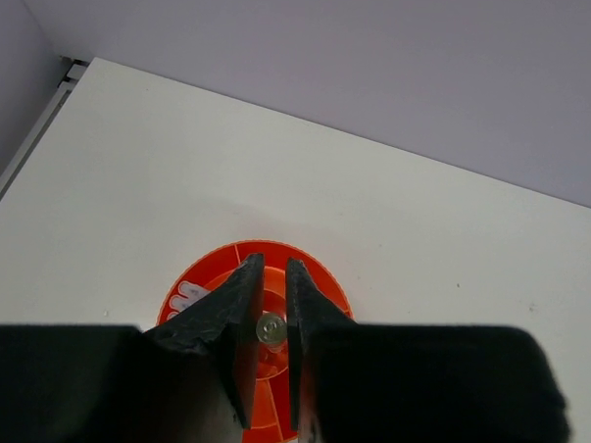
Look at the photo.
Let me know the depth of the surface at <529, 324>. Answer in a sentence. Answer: The depth is 404 mm.
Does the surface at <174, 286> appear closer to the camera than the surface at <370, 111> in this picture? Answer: Yes
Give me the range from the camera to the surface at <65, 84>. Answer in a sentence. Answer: It's about 476 mm away.
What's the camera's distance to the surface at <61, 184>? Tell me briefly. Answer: Depth: 412 mm.
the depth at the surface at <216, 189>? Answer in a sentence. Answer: It's about 428 mm away.
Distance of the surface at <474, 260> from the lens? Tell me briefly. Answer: 426 mm.
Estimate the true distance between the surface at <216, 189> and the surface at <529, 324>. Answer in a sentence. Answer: It comes to 365 mm.
